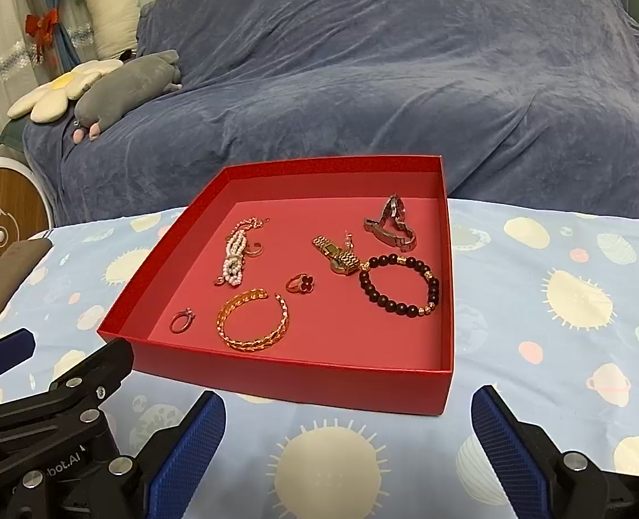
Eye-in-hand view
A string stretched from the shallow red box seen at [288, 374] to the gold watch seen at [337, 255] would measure 13.5 centimetres.
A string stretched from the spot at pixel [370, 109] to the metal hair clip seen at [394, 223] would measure 48.0 centimetres.
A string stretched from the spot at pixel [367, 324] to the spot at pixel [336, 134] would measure 59.0 centimetres.
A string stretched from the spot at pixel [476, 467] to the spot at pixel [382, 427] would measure 6.1 centimetres.
